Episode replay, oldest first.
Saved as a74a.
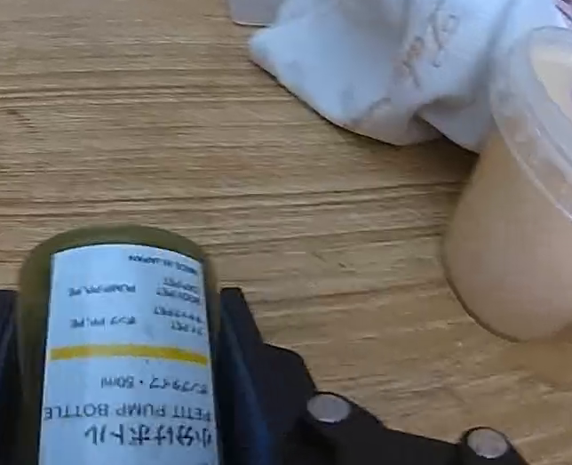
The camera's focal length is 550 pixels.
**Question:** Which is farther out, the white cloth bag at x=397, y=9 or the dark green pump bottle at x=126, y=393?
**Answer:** The white cloth bag

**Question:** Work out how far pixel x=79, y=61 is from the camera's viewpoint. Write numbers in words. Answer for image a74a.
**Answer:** Eighteen centimetres

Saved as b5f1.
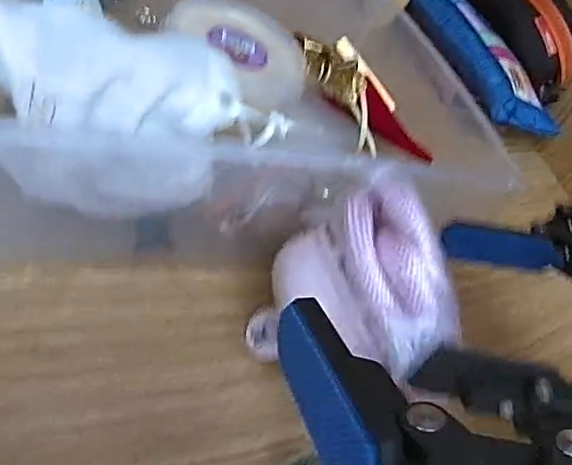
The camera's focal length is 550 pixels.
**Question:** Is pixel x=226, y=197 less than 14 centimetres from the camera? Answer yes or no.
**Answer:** No

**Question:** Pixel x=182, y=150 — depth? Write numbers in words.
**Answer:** Sixteen centimetres

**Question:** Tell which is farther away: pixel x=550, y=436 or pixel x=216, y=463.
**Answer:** Pixel x=216, y=463

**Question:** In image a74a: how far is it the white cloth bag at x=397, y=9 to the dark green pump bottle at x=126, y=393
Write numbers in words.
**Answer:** Twelve centimetres

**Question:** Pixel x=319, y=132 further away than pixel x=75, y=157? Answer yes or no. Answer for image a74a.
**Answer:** Yes

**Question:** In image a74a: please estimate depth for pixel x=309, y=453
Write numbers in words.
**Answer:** Eight centimetres

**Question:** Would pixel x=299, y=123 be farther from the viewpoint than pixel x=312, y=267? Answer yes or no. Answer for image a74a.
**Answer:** Yes

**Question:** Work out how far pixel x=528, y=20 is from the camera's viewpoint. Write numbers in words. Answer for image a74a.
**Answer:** Thirteen centimetres

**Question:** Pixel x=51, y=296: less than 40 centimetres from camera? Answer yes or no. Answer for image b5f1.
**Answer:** Yes

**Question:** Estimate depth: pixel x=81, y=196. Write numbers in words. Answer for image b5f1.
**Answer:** Seventeen centimetres

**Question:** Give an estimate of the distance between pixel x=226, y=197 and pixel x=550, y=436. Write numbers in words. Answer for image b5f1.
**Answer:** Fourteen centimetres

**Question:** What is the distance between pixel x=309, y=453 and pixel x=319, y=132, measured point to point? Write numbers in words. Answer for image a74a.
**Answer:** Thirteen centimetres

